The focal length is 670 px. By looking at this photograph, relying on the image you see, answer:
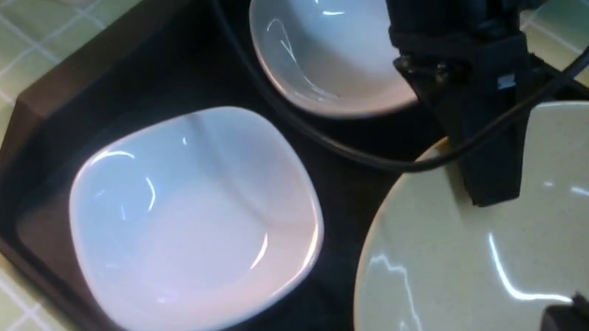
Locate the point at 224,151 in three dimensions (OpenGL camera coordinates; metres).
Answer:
(-0.041, 0.008, -0.393)

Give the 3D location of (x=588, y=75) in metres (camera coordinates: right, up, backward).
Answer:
(0.187, 0.057, -0.418)

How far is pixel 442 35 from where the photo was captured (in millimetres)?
266

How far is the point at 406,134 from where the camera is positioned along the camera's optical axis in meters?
0.403

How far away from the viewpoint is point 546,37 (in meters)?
0.434

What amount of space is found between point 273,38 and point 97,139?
0.122 meters

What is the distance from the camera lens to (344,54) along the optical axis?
424 millimetres

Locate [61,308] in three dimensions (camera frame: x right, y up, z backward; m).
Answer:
(-0.117, -0.073, -0.349)

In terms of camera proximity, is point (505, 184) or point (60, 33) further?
point (60, 33)

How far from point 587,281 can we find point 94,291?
0.247m

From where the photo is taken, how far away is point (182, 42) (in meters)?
0.425

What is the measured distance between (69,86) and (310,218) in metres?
0.157

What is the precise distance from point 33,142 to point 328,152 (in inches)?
6.49

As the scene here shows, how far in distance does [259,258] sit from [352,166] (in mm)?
86

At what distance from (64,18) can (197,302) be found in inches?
8.63

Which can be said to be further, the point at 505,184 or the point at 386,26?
the point at 386,26

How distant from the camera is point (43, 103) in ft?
1.246

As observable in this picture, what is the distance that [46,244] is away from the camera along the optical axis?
373mm

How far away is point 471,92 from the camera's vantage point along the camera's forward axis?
0.267 meters

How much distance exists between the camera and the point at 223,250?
36.8 centimetres
